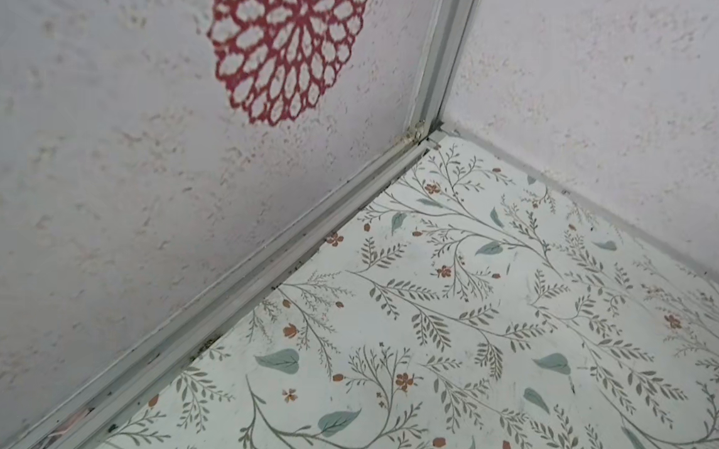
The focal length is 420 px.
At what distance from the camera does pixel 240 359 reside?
1.013ft

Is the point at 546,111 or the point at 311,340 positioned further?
the point at 546,111

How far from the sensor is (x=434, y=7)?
1.580ft

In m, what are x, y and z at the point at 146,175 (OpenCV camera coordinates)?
(-0.139, -0.029, 0.284)

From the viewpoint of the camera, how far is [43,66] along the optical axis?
207 mm

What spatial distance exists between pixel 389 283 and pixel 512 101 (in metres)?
0.29

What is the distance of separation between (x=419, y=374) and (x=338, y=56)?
264 mm

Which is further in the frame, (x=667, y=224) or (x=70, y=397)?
(x=667, y=224)

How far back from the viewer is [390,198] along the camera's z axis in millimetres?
441

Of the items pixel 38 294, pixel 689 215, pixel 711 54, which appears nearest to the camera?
pixel 38 294

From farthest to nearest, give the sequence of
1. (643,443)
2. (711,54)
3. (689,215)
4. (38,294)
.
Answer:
(689,215) > (711,54) > (643,443) > (38,294)

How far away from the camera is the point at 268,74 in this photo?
32.7 centimetres

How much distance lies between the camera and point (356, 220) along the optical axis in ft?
1.36

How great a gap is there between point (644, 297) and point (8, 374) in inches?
20.24

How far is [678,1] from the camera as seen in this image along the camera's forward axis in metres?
0.38

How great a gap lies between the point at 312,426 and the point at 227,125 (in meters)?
0.21

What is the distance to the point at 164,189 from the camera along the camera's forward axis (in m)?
0.30

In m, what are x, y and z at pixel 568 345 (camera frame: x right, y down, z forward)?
(0.179, 0.098, 0.350)

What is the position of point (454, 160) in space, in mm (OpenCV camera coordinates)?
(110, -68, 496)

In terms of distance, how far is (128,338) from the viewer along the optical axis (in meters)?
0.34

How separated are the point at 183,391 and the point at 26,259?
12.1cm

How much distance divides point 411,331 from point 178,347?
0.18 metres

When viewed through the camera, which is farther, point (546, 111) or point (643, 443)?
point (546, 111)
